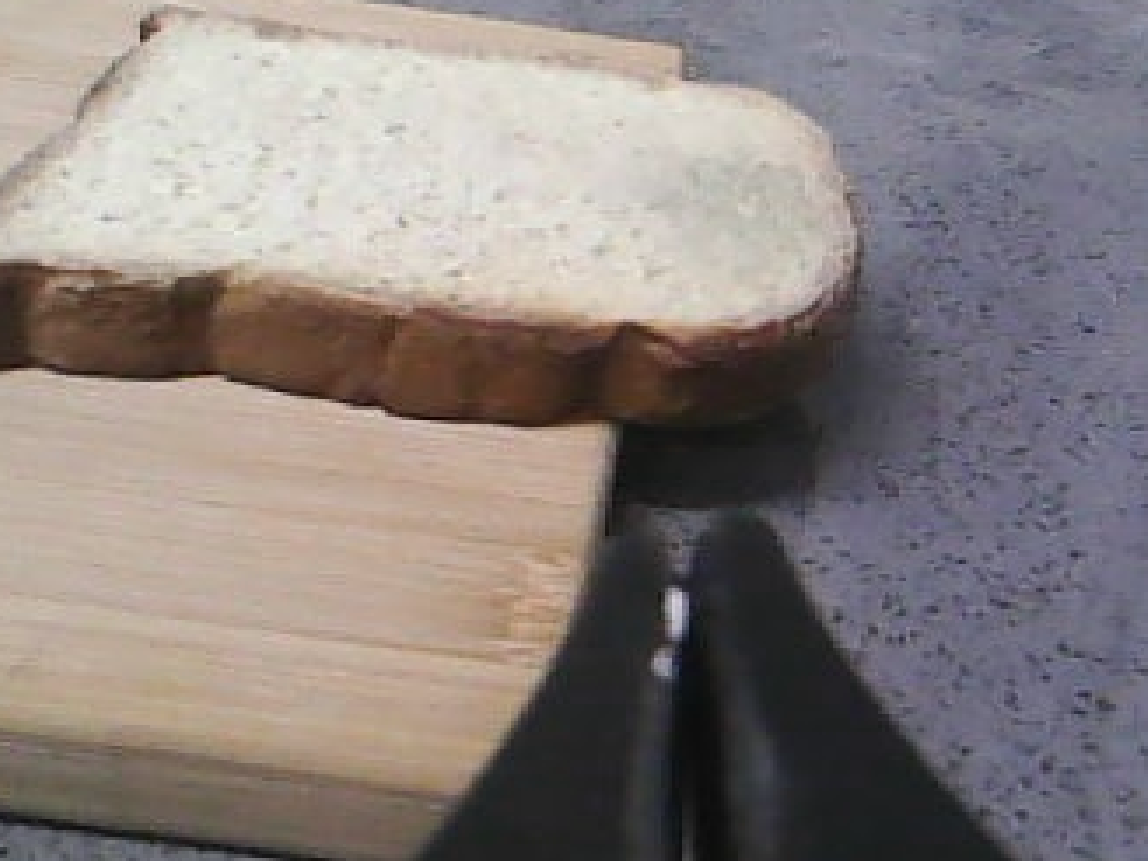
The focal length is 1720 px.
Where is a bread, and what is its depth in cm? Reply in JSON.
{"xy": [453, 236], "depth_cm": 27.6}
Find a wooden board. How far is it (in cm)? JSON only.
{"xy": [204, 610], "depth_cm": 21.4}
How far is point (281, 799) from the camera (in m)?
0.197
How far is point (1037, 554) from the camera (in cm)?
27.1
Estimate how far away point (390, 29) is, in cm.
39.7
